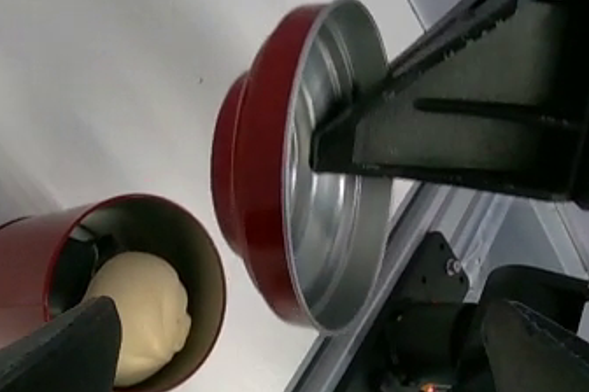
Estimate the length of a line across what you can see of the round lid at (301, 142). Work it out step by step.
Actual size ≈ 7.5 cm
Edges: (301, 7), (301, 322)
Size in the image = 322 − 7 = 315 px
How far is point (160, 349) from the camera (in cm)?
28.8
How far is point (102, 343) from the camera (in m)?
0.138
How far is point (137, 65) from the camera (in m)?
0.401
